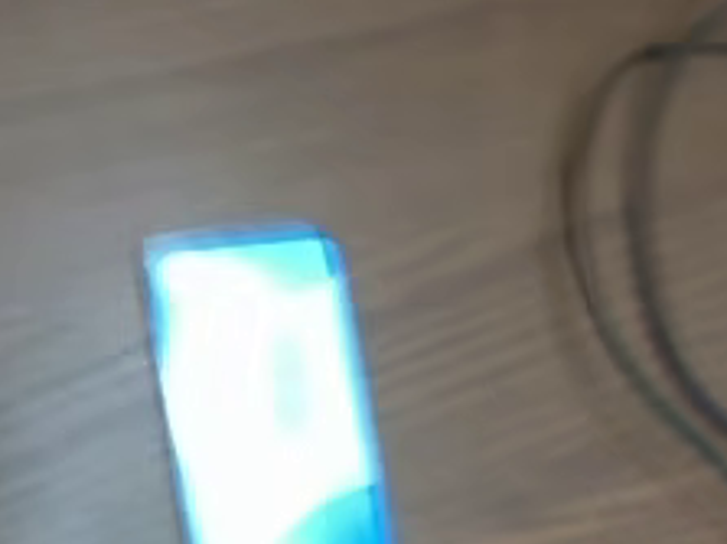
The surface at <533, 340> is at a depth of 46 cm.
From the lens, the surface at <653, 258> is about 49 cm away.
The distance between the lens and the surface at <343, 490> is 40 cm.
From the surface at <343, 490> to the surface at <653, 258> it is 18 cm.
